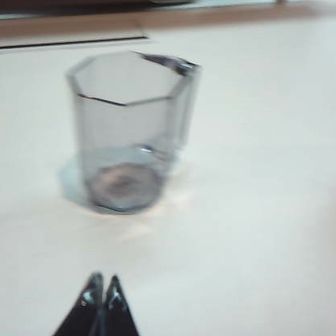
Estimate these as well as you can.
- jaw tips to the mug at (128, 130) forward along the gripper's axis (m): 0.146
